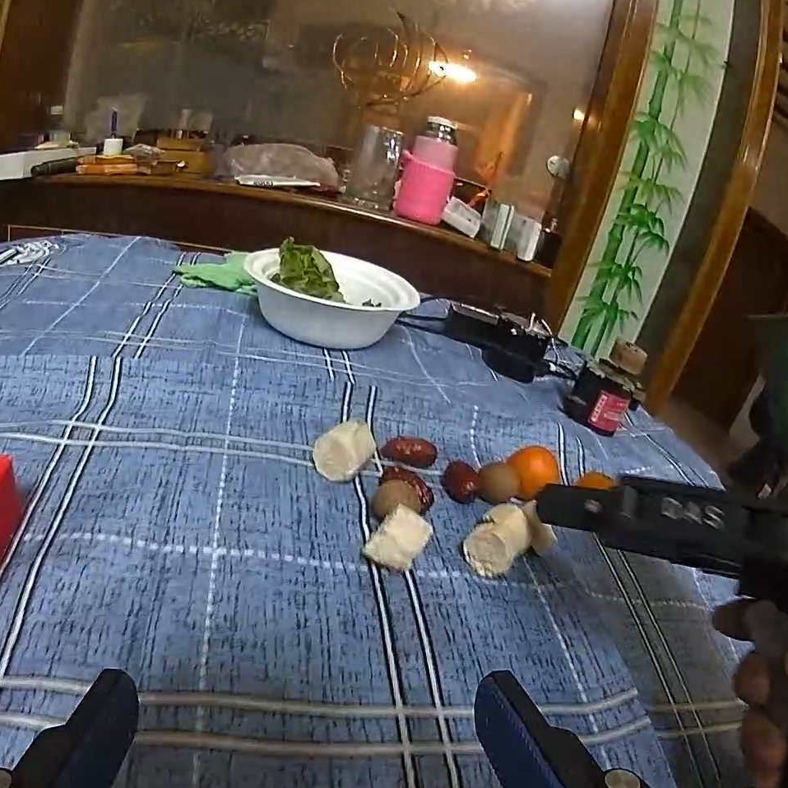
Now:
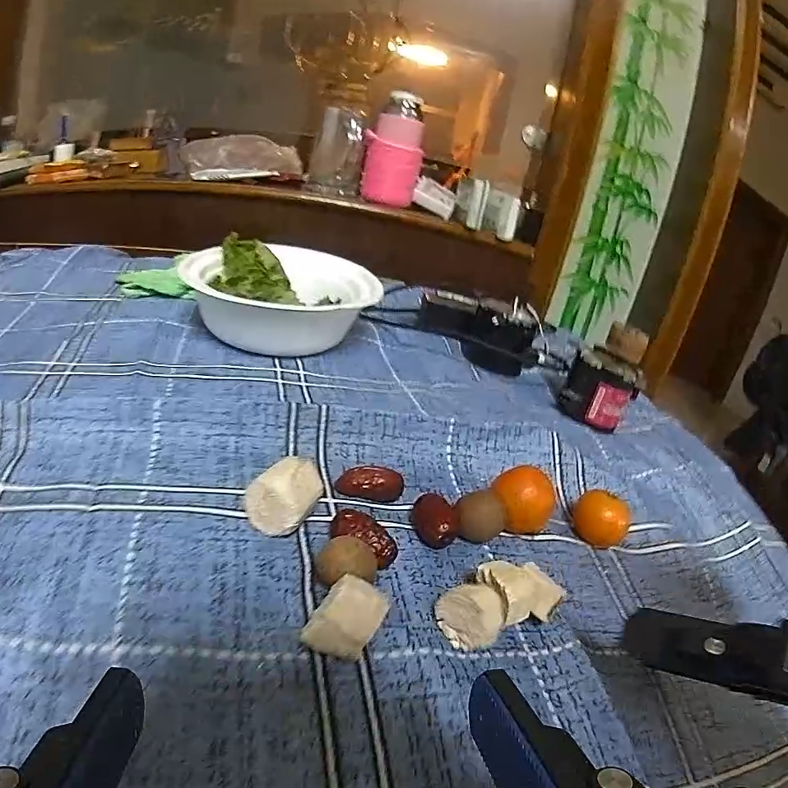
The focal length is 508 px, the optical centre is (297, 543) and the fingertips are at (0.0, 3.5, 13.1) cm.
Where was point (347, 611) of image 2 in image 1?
[403, 526]
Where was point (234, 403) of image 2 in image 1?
[300, 378]
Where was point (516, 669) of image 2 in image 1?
[528, 597]
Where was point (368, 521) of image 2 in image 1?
[411, 474]
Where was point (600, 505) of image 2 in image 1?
[596, 482]
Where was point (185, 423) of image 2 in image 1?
[257, 391]
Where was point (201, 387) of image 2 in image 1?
[264, 365]
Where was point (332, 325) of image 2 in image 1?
[375, 325]
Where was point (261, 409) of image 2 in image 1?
[321, 384]
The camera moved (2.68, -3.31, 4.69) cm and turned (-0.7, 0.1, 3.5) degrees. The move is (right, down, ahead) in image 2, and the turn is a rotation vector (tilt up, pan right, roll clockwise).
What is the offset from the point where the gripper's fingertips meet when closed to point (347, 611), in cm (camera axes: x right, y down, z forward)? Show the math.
In image 1: (403, 526)
Lens distortion: small
With the camera's turn undone = (403, 526) rotated by (0.7, -0.1, -3.5) degrees = (401, 513)
Parallax in y = 513 - 611 = -98 px
Pixels from centre = 513 - 543 = -30 px
Depth = (focal length × move down - pixels from centre × move ahead) / parallax = (508 × (-3.31) - (-30) × 4.69) / (-98) = (-1681.48 - (-140.7)) / (-98) = -1540.78 / (-98) = 15.7 cm
Right of the camera = (x - centre x) × depth / focal length = (347 - 297) × 15.7 / 508 = 1.5 cm
Down from the camera = (y - centre y) × depth / focal length = (611 - 543) × 15.7 / 508 = 2.1 cm
From the fingertips = (right, down, depth) - fingertips = (1.5, 2.1, 15.7) - (0.0, 3.5, 13.1) = (1.5, -1.4, 2.6) cm
Between the fingers? no
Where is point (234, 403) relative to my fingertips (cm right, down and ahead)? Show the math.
In image 1: (300, 378)
Lens distortion: small
With the camera's turn undone = (300, 378) rotated by (0.7, -0.1, -3.5) degrees = (289, 371)
Parallax in x = 289 - 234 = 55 px
Pixels from centre = 289 - 297 = -8 px
Depth = (focal length × move right - pixels from centre × move ahead) / parallax = (508 × 2.68 - (-8) × 4.69) / 55 = (1361.44 - (-37.52)) / 55 = 1398.96 / 55 = 25.4 cm
Right of the camera ≈ -3.2 cm
Down from the camera ≈ -7.3 cm
From the fingertips = (right, down, depth) - fingertips = (-3.2, -7.3, 25.4) - (0.0, 3.5, 13.1) = (-3.2, -10.8, 12.3) cm
Between the fingers? no
